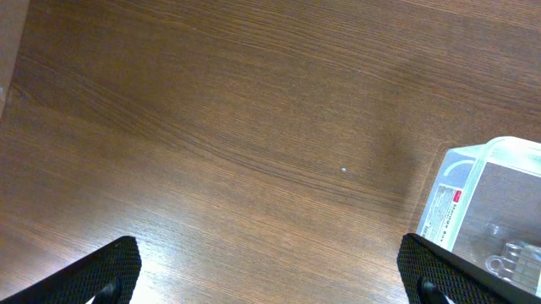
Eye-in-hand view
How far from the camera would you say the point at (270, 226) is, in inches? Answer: 14.9 in
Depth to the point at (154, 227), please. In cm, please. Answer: 40.4 cm
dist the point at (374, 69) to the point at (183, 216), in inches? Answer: 13.1 in
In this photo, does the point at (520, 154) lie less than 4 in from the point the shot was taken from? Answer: no
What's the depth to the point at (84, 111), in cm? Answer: 41.9 cm
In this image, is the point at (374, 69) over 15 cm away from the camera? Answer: yes
